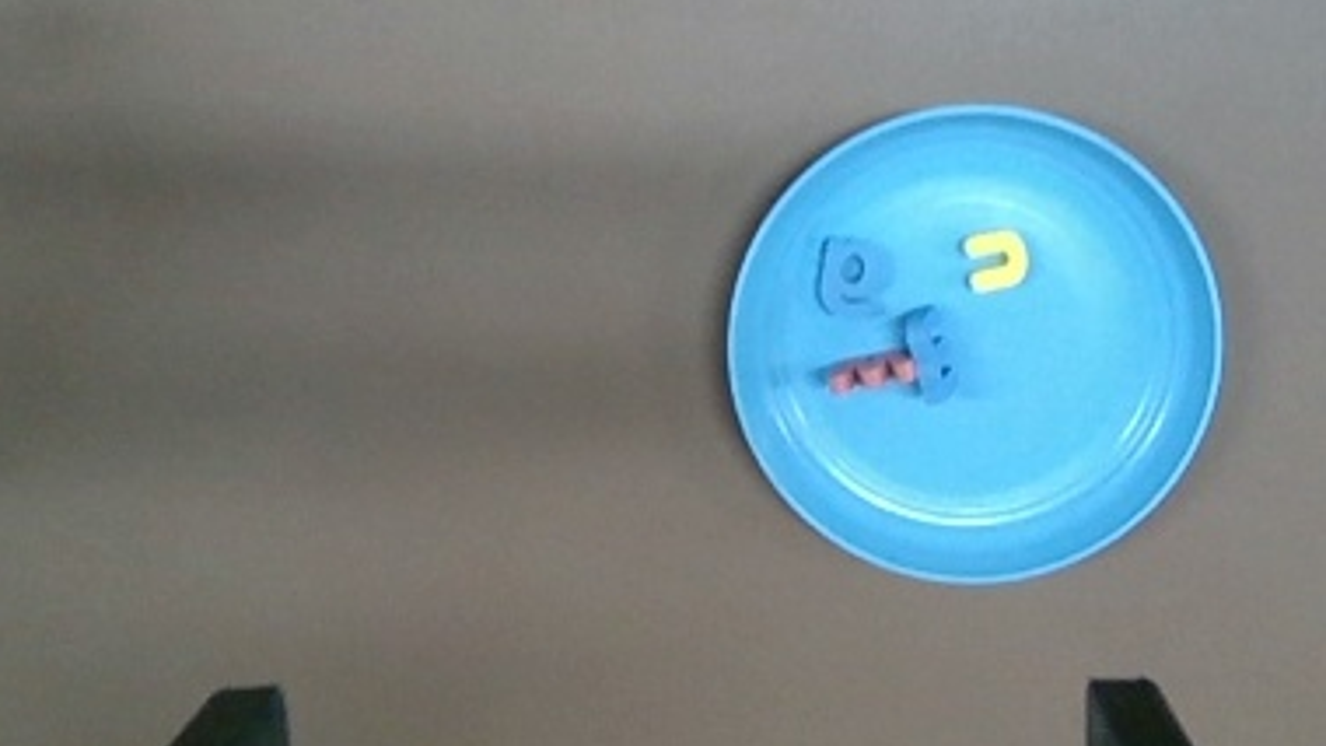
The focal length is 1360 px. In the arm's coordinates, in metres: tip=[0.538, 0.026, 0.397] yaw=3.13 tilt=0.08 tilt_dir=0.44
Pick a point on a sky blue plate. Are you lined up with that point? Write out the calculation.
Sky blue plate: pixel (1065, 429)
Going straight down, the gripper lands at: (812, 210)
Offset right in the image ≈ 0.104 m
Offset up in the image ≈ -0.094 m
Image right, in the arm's axes = (cos(yaw), sin(yaw)) = (cos(3.13), sin(3.13)) = (-1.000, 0.012)
Image up, in the arm's axes = (-sin(yaw), cos(yaw)) = (-0.012, -1.000)
Move = offset right × image right + offset up × image up = 0.104 × (-1.000, 0.012) + (-0.094) × (-0.012, -1.000) = (-0.103, 0.095) m
Target = tip + move = (0.538, 0.026) + (-0.103, 0.095) = (0.435, 0.121) m
Length of the move = √((-0.103)² + 0.095²) = 0.140 m
Lined up (within 0.02 m)? 0.140 ≥ 0.02, so no
